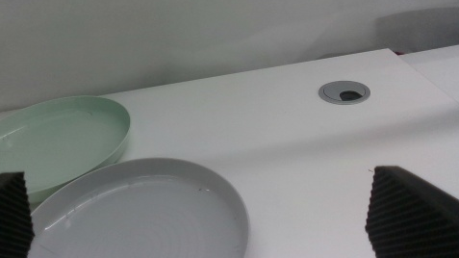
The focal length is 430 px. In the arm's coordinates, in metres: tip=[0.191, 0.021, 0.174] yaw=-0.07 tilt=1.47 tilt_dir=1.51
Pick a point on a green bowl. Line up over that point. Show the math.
Green bowl: pixel (62, 138)
Where the gripper would land: below the image
Error right in the image ≈ -0.174 m
Error up in the image ≈ 0.346 m
Image right, in the arm's axes = (cos(yaw), sin(yaw)) = (cos(-0.07), sin(-0.07)) = (0.998, -0.070)
Image up, in the arm's axes = (-sin(yaw), cos(yaw)) = (0.070, 0.998)
Move = error right × image right + error up × image up = -0.174 × (0.998, -0.070) + 0.346 × (0.070, 0.998) = (-0.149, 0.357) m
Goal = tip + move = (0.191, 0.021) + (-0.149, 0.357) = (0.042, 0.378) m
Distance to move = √((-0.149)² + 0.357²) = 0.387 m
Lined up before moving (within 0.02 m)? 0.387 ≥ 0.02, so no
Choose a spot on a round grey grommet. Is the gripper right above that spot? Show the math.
Round grey grommet: pixel (340, 92)
Where the gripper would land: below the image
Error right in the image ≈ 0.161 m
Error up in the image ≈ 0.375 m
Image right, in the arm's axes = (cos(yaw), sin(yaw)) = (cos(-0.07), sin(-0.07)) = (0.998, -0.070)
Image up, in the arm's axes = (-sin(yaw), cos(yaw)) = (0.070, 0.998)
Move = error right × image right + error up × image up = 0.161 × (0.998, -0.070) + 0.375 × (0.070, 0.998) = (0.187, 0.363) m
Goal = tip + move = (0.191, 0.021) + (0.187, 0.363) = (0.378, 0.384) m
Distance to move = √(0.187² + 0.363²) = 0.408 m
Lined up (within 0.02 m)? 0.408 ≥ 0.02, so no
